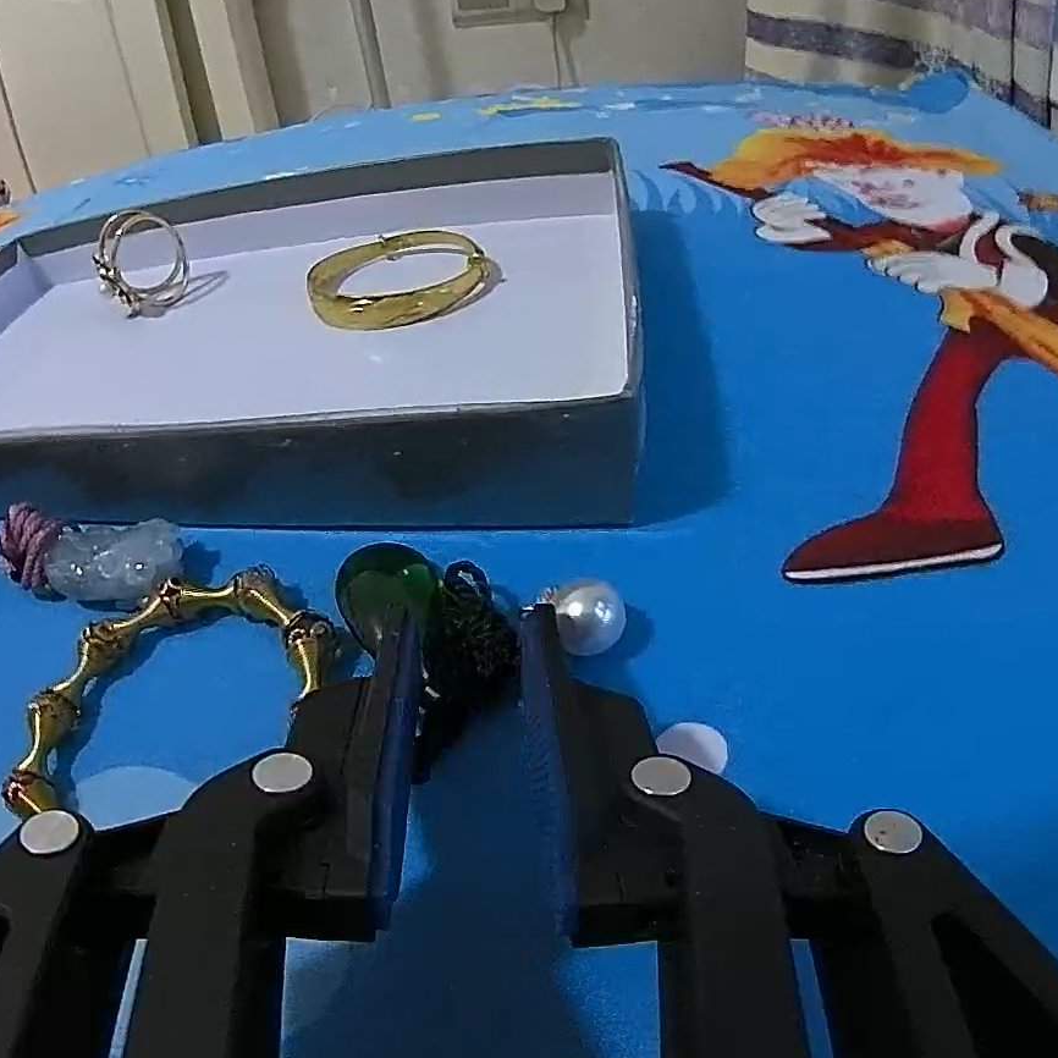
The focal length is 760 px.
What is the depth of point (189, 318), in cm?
26.7
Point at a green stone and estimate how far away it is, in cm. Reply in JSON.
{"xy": [390, 576], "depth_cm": 13.1}
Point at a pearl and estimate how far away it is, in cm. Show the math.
Location: (587, 602)
Endpoints: (575, 579), (604, 652)
Span in the image = √((604 − 575)² + (652 − 579)²) = 79 px
Real span ≈ 1.4 cm
Depth = focal length × real span ÷ span in the image = 760 × 1.4 ÷ 79 = 13.5 cm
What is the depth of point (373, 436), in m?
0.145
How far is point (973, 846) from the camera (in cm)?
8.6
